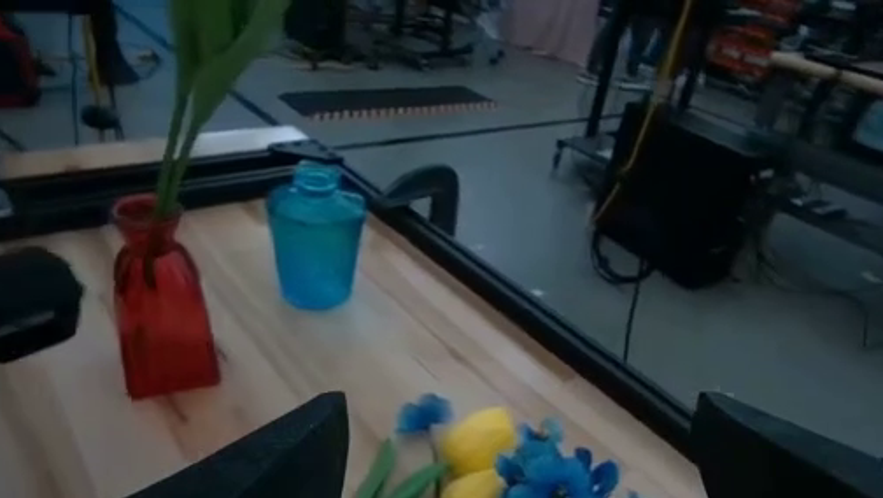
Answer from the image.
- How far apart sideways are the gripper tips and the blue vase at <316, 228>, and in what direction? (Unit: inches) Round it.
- left 5 in
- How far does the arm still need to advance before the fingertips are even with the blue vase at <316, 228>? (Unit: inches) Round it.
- 11 in
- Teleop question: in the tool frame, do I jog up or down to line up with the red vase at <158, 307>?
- down
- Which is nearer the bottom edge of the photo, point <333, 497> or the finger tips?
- point <333, 497>
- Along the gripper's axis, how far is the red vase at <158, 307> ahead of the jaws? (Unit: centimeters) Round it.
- 20 cm
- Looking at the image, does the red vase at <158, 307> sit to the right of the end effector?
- no
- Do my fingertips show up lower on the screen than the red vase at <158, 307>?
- yes
